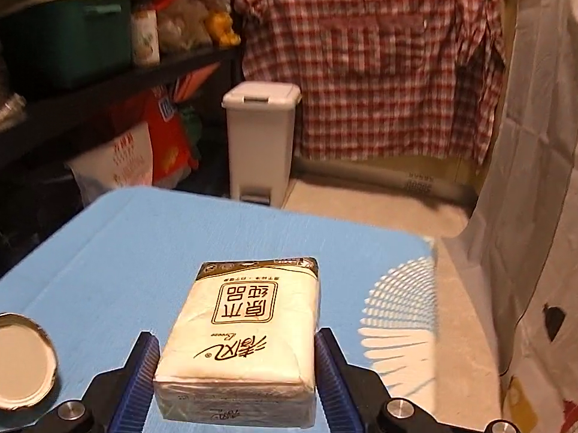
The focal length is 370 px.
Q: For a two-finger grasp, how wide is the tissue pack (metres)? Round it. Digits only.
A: 0.05
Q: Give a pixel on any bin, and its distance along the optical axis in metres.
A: <260, 140>, 0.98 metres
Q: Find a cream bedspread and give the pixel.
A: cream bedspread not visible
